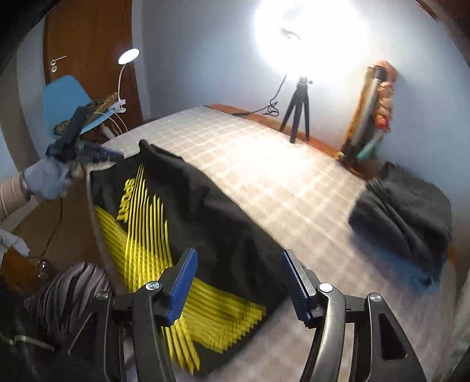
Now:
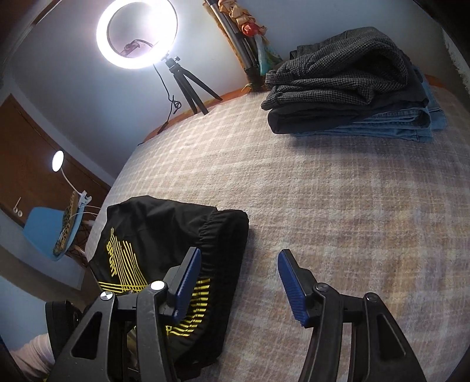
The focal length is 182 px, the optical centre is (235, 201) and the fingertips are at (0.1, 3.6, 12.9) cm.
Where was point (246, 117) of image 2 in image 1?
[326, 181]
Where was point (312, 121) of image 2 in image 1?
[372, 236]
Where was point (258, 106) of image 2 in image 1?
[339, 180]
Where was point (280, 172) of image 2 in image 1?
[334, 253]
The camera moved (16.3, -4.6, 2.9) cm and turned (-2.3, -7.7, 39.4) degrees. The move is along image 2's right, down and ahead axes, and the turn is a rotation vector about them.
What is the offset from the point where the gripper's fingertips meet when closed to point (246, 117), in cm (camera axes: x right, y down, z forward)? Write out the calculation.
Match in image 1: (326, 181)
Lens distortion: too large to triangulate
Estimated depth ≈ 28.6 cm
Right of the camera ≈ 1.7 cm
Down from the camera ≈ -14.4 cm
Offset = (right, down, depth) - fingertips = (1.7, -14.4, 28.6) - (0.1, 3.6, 12.9) = (1.6, -18.0, 15.7) cm
Between the fingers? no
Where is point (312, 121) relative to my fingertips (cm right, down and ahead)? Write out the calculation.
Match in image 1: (372, 236)
Lens distortion: too large to triangulate
Estimated depth ≈ 15.6 cm
Right of the camera ≈ 7.6 cm
Down from the camera ≈ -7.9 cm
Offset = (right, down, depth) - fingertips = (7.6, -7.9, 15.6) - (0.1, 3.6, 12.9) = (7.5, -11.5, 2.7) cm
Between the fingers? no
